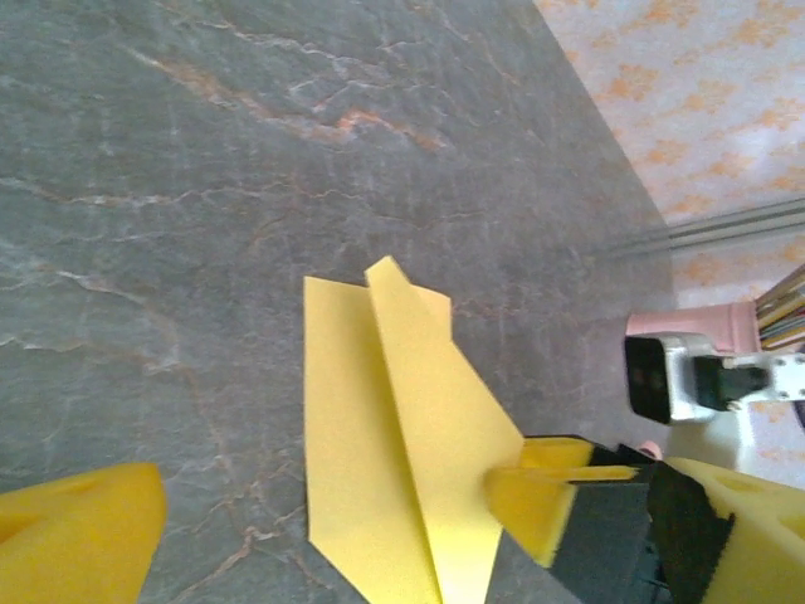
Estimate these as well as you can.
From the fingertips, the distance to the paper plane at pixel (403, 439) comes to one hundred thirty-one millimetres.
